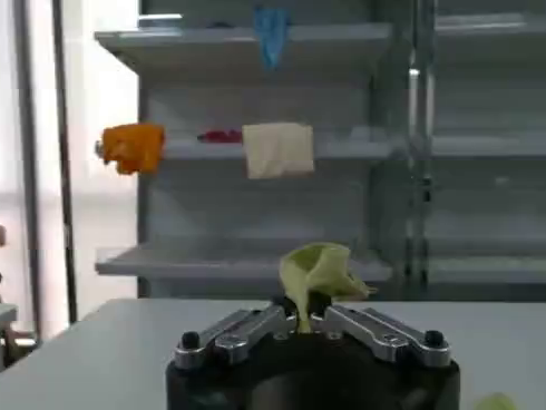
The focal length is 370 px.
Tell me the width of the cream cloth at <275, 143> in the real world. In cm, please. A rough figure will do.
about 20 cm
